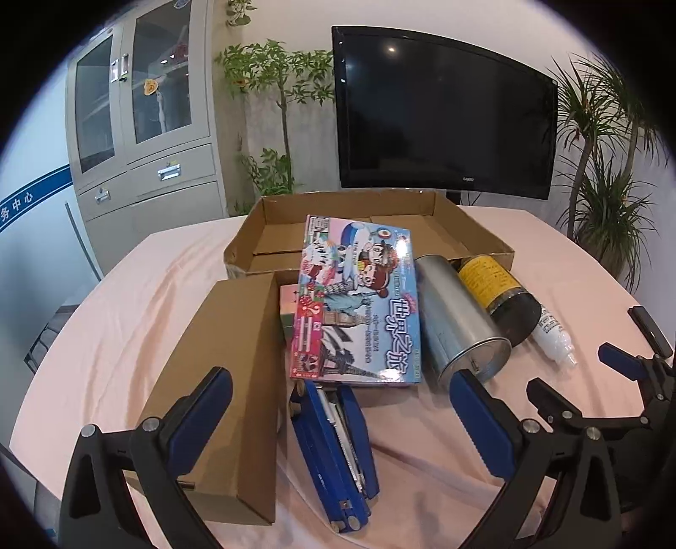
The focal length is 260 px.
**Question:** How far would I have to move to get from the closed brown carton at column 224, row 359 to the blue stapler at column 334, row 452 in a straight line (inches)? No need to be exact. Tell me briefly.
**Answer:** ~5 inches

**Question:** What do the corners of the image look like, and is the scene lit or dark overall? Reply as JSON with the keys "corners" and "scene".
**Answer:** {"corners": "black", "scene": "lit"}

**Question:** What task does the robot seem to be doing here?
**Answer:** It seems to be picking up or sorting assorted items on a table, perhaps to pack them into a box.

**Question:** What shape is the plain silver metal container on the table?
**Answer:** It is a cylinder.

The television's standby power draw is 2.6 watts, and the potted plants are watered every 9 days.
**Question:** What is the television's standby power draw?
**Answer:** 2.6 watts

